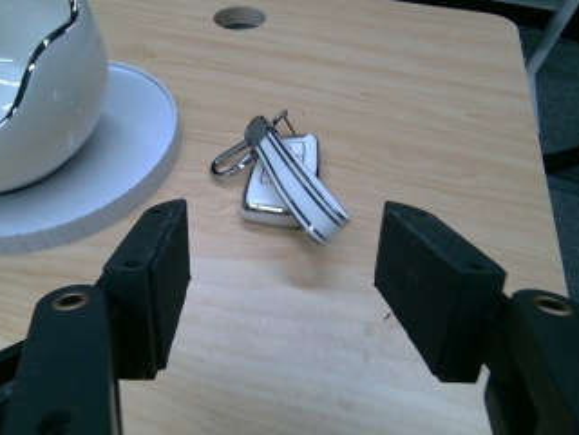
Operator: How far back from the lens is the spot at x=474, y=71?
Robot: about 12.9 inches
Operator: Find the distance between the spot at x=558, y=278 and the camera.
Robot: about 8.3 inches
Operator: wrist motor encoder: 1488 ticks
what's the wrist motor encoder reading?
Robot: the wrist motor encoder reads 1488 ticks.
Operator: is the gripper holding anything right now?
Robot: no, the jaws are open and there's nothing between them.
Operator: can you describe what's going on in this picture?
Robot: a black two-jaw gripper is open over a light wood-look table. in front of it is a white and silver key fob with a striped strap and a metal clip, and to the left a shiny white rounded container sits on a round white base. there's a round hole in the tabletop near the back.
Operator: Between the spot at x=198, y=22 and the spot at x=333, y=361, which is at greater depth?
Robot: the spot at x=198, y=22
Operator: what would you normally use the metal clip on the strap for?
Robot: attaching keys to a bag or belt loop
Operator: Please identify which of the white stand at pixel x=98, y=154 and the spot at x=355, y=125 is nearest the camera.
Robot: the white stand at pixel x=98, y=154
